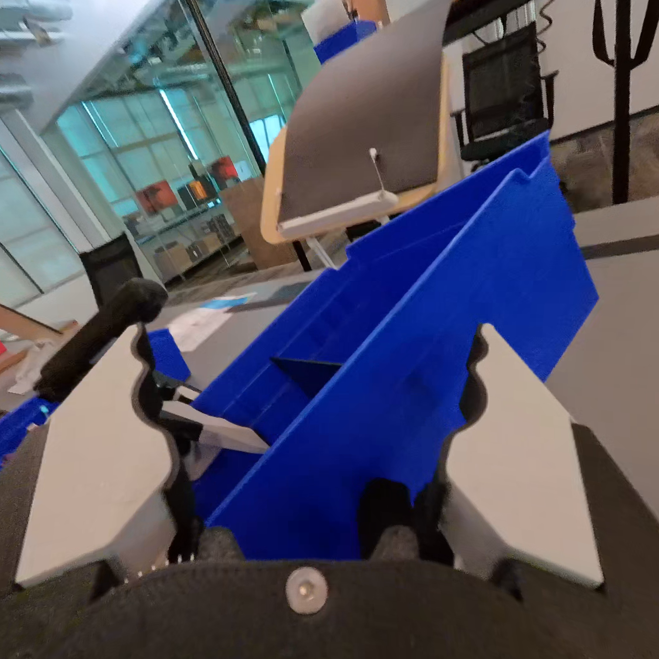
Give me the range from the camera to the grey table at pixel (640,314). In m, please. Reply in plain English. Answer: Estimated at 0.38 meters.
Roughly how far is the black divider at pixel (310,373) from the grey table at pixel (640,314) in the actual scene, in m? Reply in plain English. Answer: 0.35 meters
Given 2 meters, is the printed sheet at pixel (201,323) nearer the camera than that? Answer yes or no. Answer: Yes
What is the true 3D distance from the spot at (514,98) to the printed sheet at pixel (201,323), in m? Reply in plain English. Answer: My estimate is 2.79 meters.
